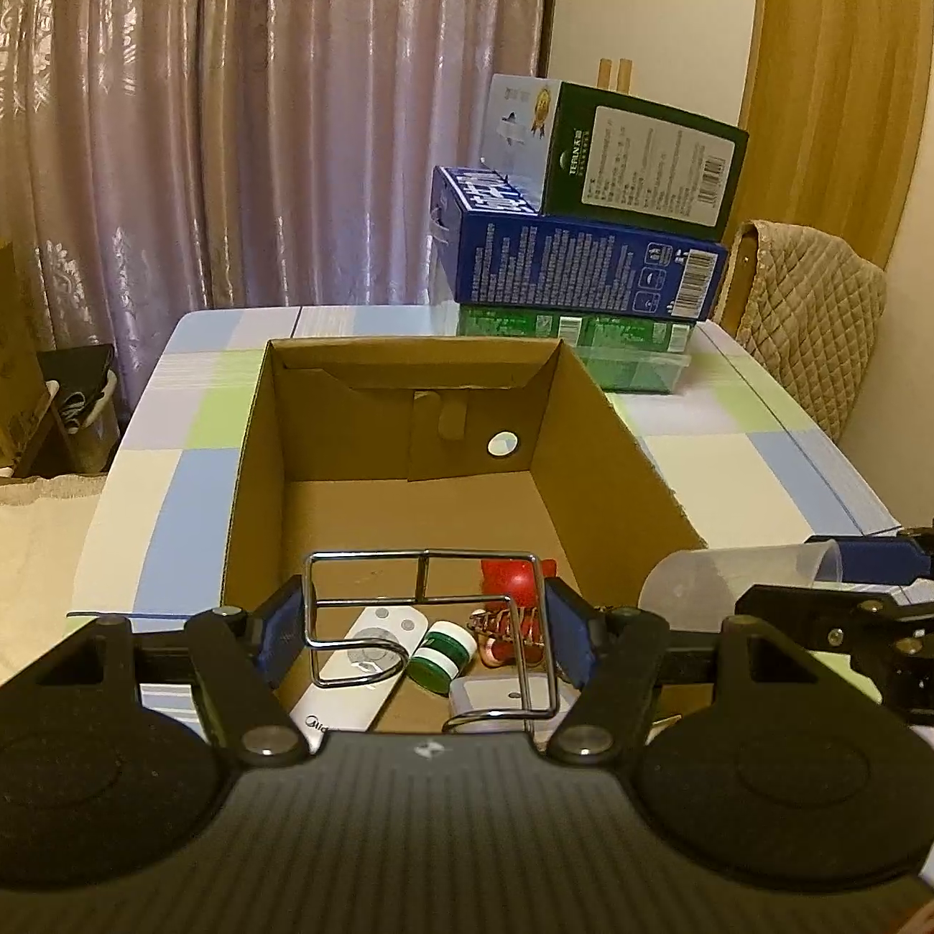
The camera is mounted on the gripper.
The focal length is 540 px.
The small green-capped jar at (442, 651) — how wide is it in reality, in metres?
0.031 metres

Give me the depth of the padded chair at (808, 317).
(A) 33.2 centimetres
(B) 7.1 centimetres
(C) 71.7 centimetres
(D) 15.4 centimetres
(C)

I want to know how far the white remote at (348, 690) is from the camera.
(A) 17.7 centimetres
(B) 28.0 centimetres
(B)

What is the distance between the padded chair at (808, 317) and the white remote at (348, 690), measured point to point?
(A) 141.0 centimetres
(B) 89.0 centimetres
(B)

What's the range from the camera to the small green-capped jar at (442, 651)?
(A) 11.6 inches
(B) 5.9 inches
(A)

